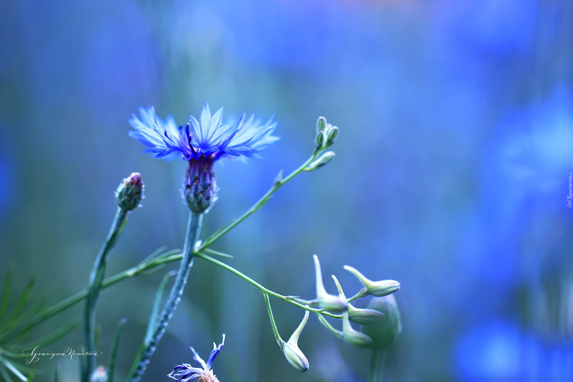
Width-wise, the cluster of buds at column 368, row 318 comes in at 3.1 cm.
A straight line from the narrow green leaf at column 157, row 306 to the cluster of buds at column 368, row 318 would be 6.3 cm long.
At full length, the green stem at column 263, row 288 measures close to 4.1 cm.
